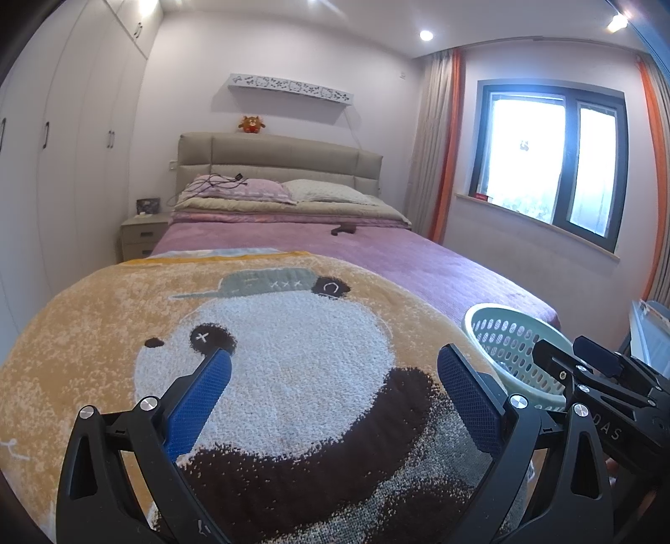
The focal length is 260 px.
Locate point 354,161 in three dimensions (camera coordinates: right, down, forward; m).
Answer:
(0.168, -1.081, 2.231)

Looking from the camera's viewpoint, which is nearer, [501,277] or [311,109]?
[501,277]

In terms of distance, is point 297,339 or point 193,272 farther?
point 193,272

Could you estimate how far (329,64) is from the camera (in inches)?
71.97

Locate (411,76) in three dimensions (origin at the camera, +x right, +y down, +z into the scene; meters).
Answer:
(0.855, -2.299, 2.185)

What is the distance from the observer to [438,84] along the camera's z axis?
6.432ft

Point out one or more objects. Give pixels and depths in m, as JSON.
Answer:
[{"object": "bear-print blanket", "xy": [293, 335], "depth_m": 0.254}]

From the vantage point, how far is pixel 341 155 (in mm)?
2151

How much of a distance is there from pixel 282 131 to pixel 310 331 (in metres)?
2.25

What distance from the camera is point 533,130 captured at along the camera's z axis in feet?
4.63

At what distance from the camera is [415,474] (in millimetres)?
131

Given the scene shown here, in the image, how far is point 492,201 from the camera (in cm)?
192.9

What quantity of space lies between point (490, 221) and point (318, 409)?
2206 mm

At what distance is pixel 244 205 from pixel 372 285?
1.29m

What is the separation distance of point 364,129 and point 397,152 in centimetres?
46.0

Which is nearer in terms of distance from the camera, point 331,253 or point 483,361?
point 483,361

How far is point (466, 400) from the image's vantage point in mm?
79

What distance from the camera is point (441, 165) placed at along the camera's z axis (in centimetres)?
216.3
